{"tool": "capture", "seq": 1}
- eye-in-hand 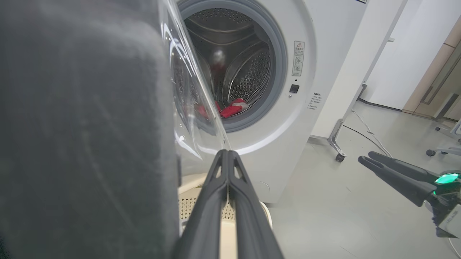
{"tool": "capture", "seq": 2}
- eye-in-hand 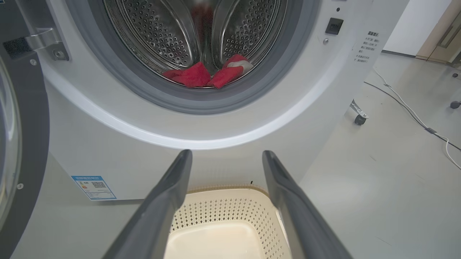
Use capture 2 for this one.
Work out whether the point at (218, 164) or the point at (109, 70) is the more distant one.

the point at (218, 164)

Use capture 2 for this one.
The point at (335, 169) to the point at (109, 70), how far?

approx. 74 centimetres

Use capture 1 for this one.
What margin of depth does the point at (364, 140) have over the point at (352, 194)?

approx. 66 centimetres

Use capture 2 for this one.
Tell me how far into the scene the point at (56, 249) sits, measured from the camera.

approx. 36 centimetres

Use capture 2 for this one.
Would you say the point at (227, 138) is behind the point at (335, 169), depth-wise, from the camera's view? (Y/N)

N

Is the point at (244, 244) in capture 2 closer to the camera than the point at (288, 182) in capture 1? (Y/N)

Y

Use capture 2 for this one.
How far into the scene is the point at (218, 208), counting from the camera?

approx. 41 centimetres

